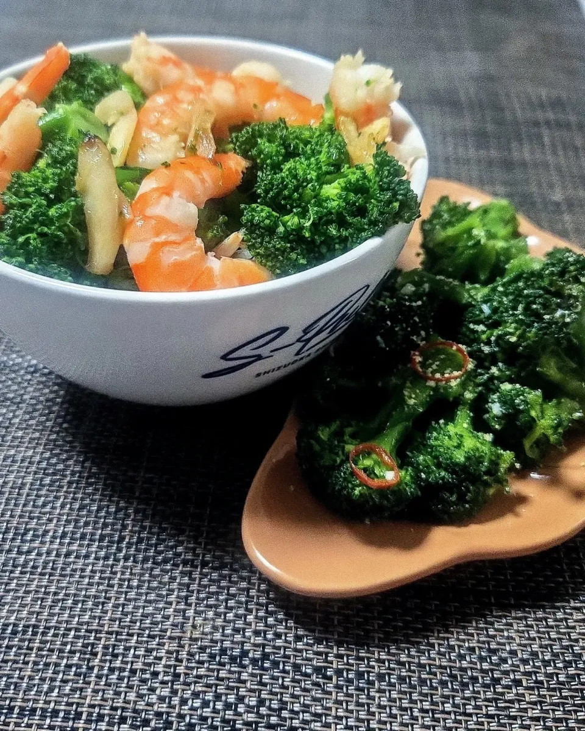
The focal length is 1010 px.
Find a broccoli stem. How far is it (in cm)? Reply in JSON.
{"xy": [70, 123], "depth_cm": 26.3}
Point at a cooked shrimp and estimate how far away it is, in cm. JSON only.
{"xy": [207, 91], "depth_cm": 28.1}
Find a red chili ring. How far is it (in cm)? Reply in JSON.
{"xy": [439, 344], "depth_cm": 27.9}
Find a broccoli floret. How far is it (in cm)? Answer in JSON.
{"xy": [315, 196], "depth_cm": 25.3}
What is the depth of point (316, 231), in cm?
24.7
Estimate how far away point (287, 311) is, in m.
0.238
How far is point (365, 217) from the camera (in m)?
0.247
